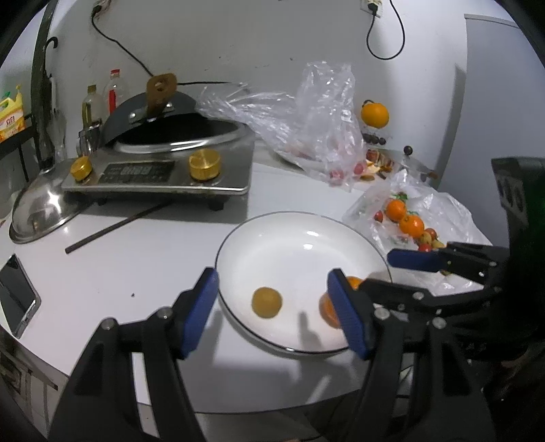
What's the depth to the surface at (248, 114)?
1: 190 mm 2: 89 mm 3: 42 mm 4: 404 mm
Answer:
4
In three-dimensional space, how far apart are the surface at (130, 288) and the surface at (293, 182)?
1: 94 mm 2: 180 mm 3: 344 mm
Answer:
3
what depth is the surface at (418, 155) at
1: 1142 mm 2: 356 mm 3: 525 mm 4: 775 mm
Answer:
4
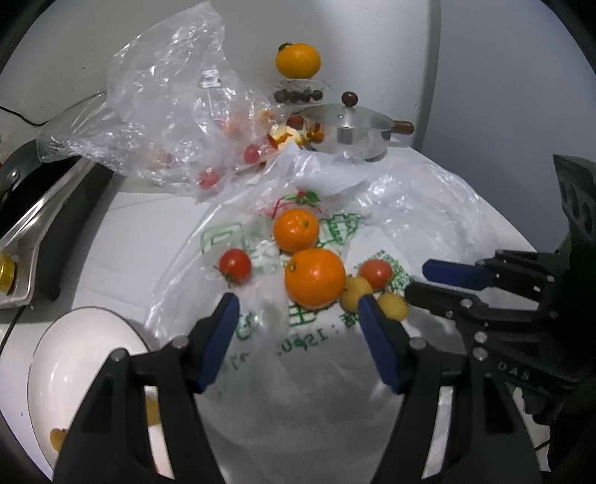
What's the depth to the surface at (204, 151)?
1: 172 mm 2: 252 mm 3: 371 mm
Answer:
2
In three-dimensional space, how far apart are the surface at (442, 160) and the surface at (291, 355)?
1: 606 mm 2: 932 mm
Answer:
1
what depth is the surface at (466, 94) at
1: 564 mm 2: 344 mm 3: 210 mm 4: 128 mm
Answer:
2
